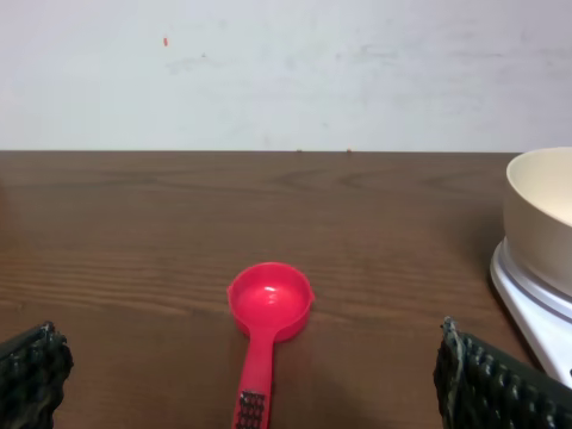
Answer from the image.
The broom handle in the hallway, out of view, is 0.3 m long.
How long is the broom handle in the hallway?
The broom handle is 0.3 m long.
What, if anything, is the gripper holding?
The gripper is not holding anything.
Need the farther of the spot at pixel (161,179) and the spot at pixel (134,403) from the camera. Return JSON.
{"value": "spot at pixel (161,179)"}
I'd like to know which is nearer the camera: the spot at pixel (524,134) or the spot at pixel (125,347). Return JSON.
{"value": "spot at pixel (125,347)"}
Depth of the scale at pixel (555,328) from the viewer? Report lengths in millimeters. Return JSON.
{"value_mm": 286}
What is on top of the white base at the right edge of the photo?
a cream-coloured round container
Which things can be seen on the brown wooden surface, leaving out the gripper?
red scoop, cream container, white base
